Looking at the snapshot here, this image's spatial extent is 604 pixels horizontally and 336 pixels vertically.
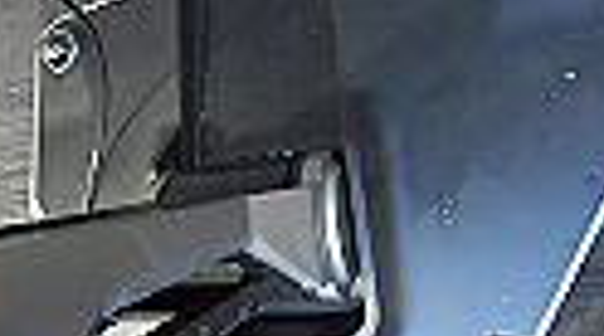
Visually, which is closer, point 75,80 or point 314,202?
point 314,202

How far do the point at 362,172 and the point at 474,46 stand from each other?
150 millimetres

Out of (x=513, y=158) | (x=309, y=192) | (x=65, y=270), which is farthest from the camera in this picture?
(x=513, y=158)

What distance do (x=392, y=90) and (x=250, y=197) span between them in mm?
210

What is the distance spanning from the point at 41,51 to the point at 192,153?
26.5 centimetres

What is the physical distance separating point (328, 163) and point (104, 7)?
0.386m

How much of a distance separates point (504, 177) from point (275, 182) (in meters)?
0.192

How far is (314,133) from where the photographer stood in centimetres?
44.4

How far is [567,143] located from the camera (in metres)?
0.355

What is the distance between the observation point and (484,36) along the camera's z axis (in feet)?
1.250

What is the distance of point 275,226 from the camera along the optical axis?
0.267 metres

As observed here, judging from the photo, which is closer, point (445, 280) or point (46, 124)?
point (445, 280)

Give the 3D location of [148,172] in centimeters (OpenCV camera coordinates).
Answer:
(-17.5, 0.6, 47.6)

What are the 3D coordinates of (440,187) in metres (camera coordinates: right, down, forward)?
(0.121, 0.017, 0.380)

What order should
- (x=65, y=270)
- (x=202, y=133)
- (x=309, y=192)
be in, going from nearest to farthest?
(x=65, y=270) < (x=309, y=192) < (x=202, y=133)

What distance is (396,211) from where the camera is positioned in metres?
0.389

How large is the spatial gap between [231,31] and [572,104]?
1.171 ft

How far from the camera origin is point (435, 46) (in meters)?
0.393

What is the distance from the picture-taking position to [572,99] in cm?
35.7

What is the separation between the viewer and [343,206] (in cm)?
34.8

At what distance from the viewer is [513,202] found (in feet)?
1.190

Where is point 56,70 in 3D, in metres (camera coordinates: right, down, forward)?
(-0.320, -0.126, 0.527)

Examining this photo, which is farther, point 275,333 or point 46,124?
point 46,124
